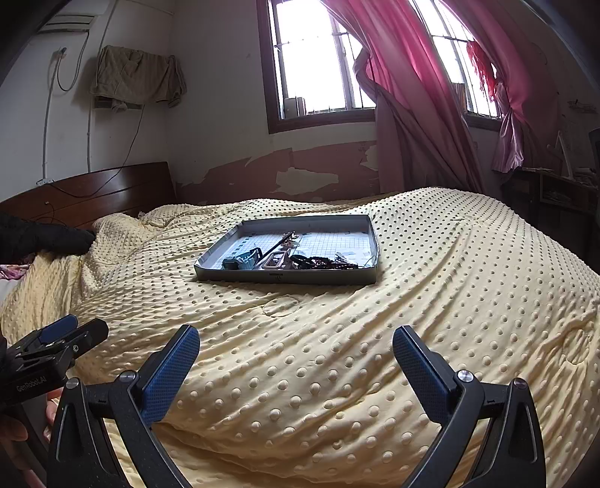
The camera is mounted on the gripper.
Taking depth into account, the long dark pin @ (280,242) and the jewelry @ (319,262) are 141 millimetres apart.
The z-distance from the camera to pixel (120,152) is 1058 millimetres.
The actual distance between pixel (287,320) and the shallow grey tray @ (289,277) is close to 96 millimetres.
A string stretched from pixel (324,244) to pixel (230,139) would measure 1232 millimetres.
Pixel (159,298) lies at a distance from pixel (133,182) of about 1311 millimetres.
